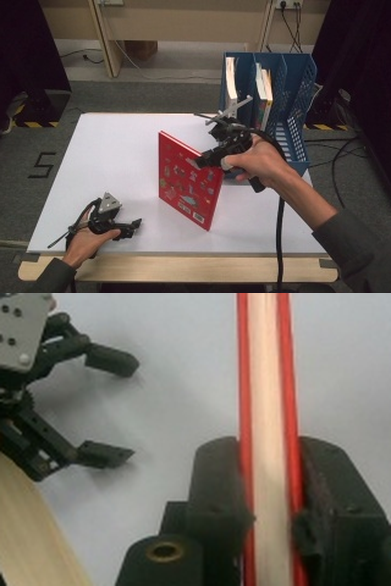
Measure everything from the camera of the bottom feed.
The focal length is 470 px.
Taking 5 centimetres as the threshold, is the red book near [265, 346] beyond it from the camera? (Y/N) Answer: Y
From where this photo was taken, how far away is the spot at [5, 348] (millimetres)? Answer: 277 millimetres.
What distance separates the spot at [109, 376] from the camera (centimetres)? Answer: About 41.2 centimetres from the camera.
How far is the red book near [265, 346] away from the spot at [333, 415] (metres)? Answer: About 0.249 metres.
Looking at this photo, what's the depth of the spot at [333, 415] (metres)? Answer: 0.345 metres.
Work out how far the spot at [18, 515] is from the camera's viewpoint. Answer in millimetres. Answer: 402 millimetres or so.
